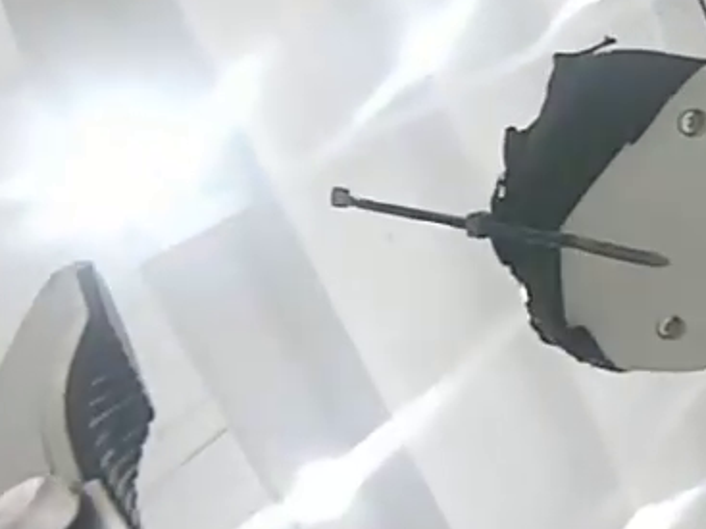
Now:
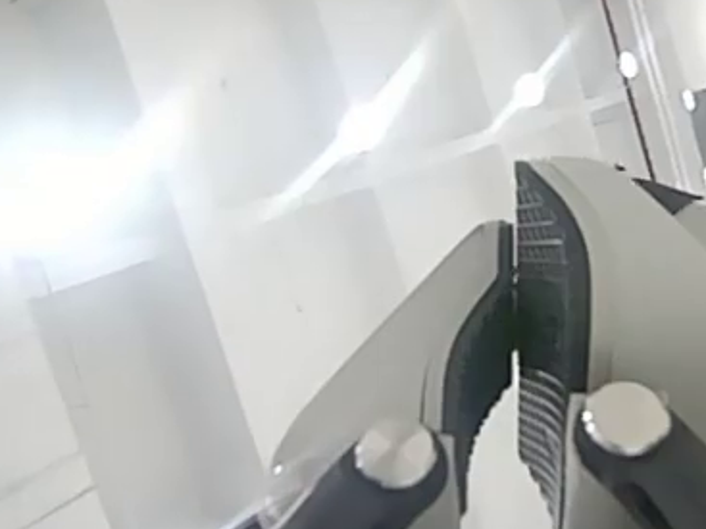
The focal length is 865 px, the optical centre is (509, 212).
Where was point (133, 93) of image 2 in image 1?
[201, 50]
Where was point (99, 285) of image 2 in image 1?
[198, 241]
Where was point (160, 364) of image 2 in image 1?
[267, 309]
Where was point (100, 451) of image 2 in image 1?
[227, 395]
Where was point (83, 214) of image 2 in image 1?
[172, 176]
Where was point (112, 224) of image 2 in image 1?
[200, 181]
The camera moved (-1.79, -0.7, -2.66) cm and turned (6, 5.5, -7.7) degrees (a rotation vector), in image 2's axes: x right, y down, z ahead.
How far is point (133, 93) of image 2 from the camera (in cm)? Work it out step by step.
In image 1: (201, 50)
Lens distortion: small
With the camera's turn undone = (201, 50) rotated by (-6, -5.5, 7.7) degrees = (130, 92)
Parallax in x = 130 - 133 = -3 px, too small to triangulate
Estimated depth ~ 486.3 cm
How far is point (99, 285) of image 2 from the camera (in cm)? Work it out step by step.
In image 1: (198, 241)
Lens distortion: small
With the camera's turn undone = (198, 241) rotated by (-6, -5.5, 7.7) degrees = (91, 285)
Parallax in x = 91 - 99 = -8 px, too small to triangulate
Estimated depth ~ 461.2 cm
